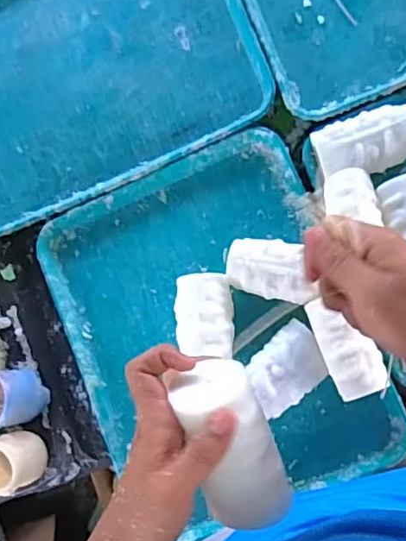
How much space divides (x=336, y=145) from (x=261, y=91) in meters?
0.133

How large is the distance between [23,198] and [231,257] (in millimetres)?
306

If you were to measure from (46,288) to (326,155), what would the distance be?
1.274ft

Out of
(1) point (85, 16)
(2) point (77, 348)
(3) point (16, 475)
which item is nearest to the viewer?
(3) point (16, 475)

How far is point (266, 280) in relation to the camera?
0.662 meters

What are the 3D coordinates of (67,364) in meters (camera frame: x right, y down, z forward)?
(-0.172, 0.123, 0.732)

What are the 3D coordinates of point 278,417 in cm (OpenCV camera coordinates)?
(9.0, 17.6, 66.3)

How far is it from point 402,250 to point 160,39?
1.748 feet

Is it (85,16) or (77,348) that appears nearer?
(77,348)

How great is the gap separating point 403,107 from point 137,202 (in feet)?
1.123

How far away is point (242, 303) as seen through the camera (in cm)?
69.8

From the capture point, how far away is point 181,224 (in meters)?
0.743

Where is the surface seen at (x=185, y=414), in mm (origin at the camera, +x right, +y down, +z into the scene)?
(-11, 96, 372)

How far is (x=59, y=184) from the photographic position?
779 mm

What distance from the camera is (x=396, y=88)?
0.701 m

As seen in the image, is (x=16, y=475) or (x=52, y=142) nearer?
(x=16, y=475)

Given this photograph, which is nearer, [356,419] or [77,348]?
[356,419]

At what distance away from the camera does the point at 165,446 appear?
0.359 m

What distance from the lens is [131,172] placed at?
2.465 ft

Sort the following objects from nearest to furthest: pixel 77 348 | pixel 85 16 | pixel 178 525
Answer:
1. pixel 178 525
2. pixel 77 348
3. pixel 85 16

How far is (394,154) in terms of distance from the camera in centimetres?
67.2

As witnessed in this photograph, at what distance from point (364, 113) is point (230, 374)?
0.434 m

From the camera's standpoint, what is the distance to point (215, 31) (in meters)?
0.766
